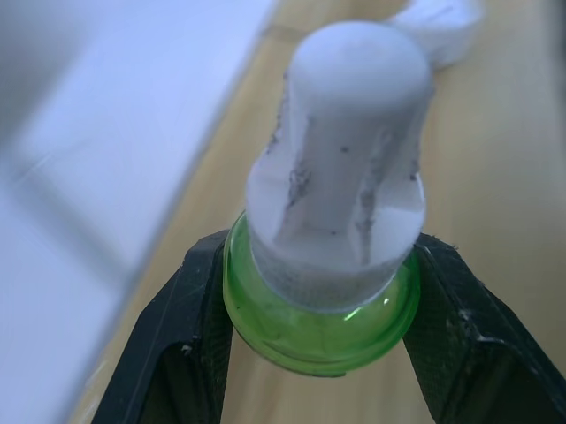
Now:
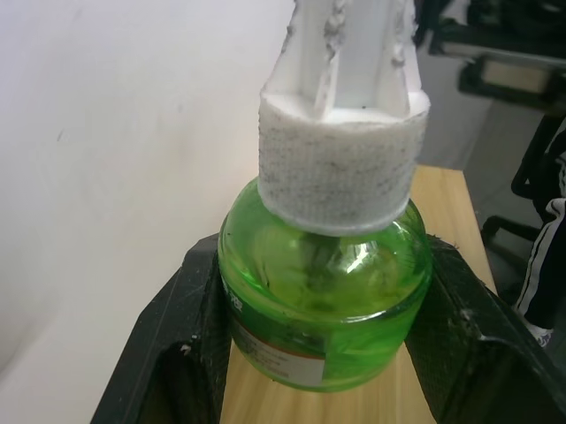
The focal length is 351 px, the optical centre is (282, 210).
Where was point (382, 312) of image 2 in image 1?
moved
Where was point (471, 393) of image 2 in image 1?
on the gripper
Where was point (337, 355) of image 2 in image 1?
moved
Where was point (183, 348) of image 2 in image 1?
on the gripper
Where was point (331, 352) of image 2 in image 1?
moved
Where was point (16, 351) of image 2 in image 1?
[60, 76]
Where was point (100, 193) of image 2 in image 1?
out of view
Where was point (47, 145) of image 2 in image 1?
out of view
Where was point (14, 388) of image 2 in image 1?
[68, 120]
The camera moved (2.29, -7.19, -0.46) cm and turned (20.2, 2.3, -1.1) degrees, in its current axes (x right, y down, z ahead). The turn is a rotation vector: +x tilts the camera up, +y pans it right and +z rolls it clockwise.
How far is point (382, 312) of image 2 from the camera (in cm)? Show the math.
Match in image 1: it moved, so can't triangulate
Depth ~ 6.2 cm
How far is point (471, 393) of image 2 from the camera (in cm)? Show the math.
Match in image 1: it moves with the camera, so can't triangulate
Depth ~ 6.1 cm
